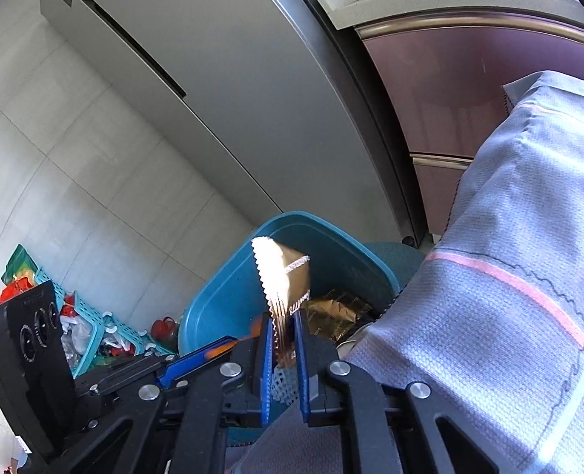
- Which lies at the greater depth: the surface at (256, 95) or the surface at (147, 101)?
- Probably the surface at (147, 101).
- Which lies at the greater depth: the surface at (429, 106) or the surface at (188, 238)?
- Probably the surface at (188, 238).
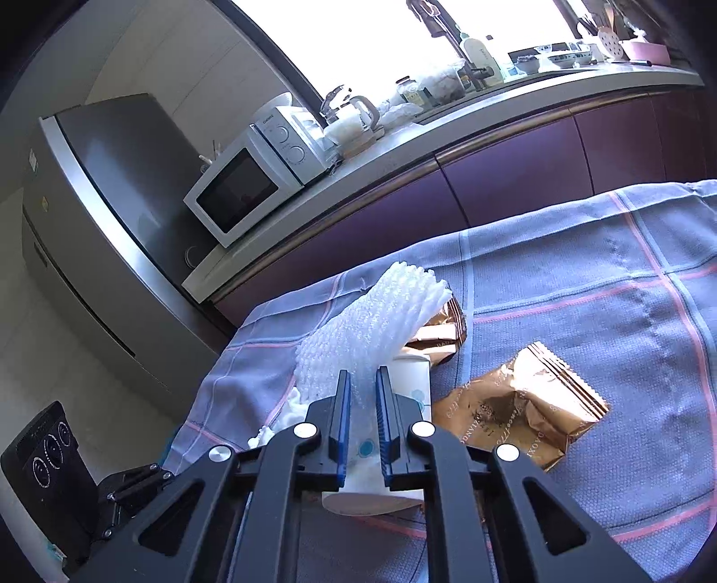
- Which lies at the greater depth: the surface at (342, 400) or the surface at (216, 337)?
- Probably the surface at (216, 337).
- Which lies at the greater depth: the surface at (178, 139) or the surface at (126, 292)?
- Probably the surface at (178, 139).
